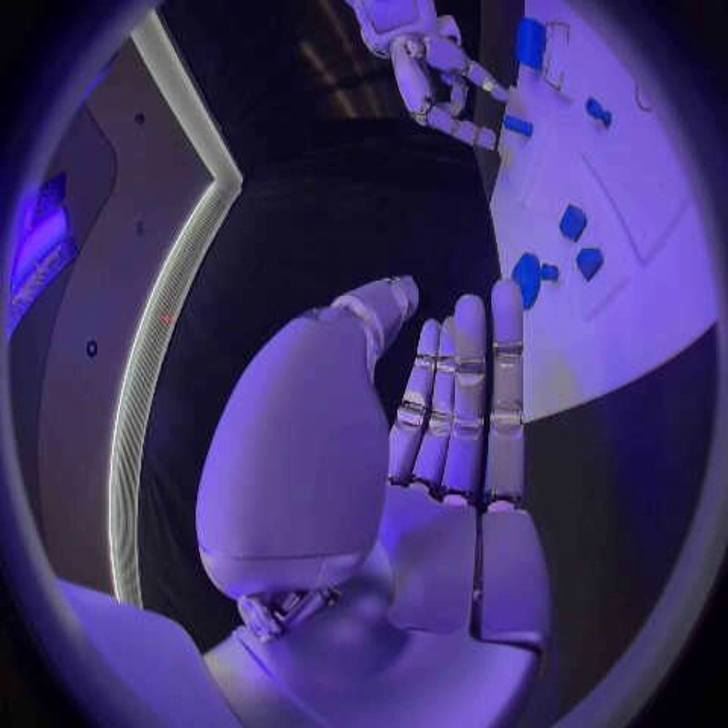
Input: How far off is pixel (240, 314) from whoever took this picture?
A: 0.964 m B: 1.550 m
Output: A
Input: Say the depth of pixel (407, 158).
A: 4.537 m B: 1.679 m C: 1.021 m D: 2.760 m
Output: C
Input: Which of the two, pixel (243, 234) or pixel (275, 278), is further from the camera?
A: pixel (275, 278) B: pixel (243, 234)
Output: B
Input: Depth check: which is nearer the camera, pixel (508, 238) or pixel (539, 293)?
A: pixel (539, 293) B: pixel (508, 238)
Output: A
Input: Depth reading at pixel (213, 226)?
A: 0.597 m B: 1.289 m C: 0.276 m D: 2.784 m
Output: B
